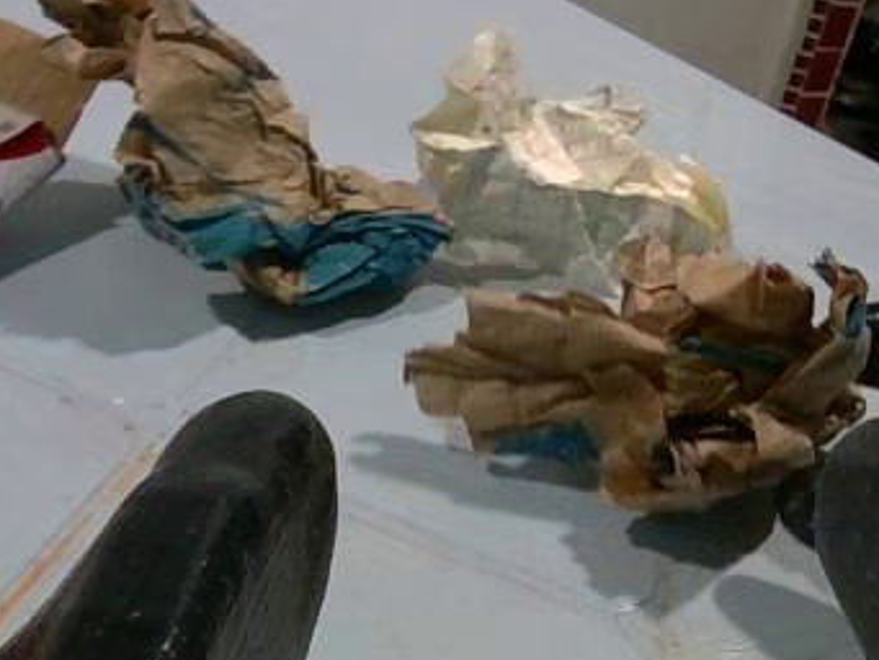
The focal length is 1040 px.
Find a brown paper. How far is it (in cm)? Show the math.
Pixel: (705, 388)
Endpoints: (409, 354), (853, 393)
Size in the image = √((853 − 409)² + (393 − 354)²) = 446 px
Physical size ≈ 9.2 cm
Depth = focal length × physical size ÷ size in the image = 1040 × 9.2 ÷ 446 = 21.5 cm
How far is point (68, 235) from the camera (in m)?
0.29
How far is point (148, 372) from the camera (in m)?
0.24
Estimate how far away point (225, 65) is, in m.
0.27
